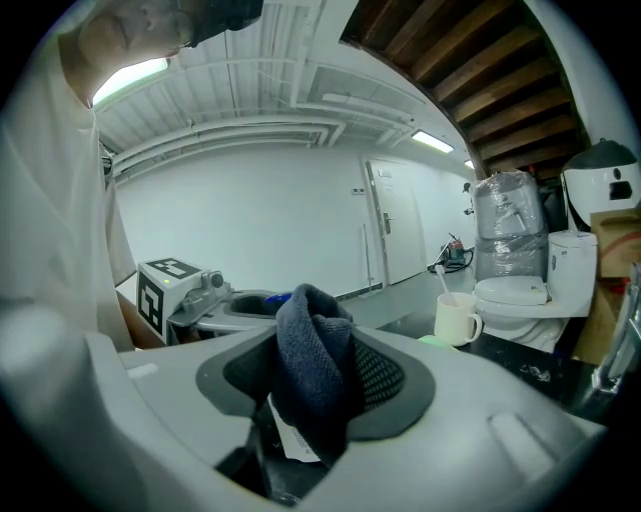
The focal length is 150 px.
the spot at pixel (394, 175) vs the spot at pixel (311, 150) farther = spot at pixel (394, 175)
the spot at pixel (265, 311) vs the spot at pixel (318, 197) farther = spot at pixel (318, 197)
the spot at pixel (453, 227) vs the spot at pixel (339, 175) farther = spot at pixel (453, 227)
the spot at pixel (374, 294) camera depth (feet) = 6.6
3D dist the spot at pixel (318, 197) to the spot at pixel (339, 175) (feet) = 1.6
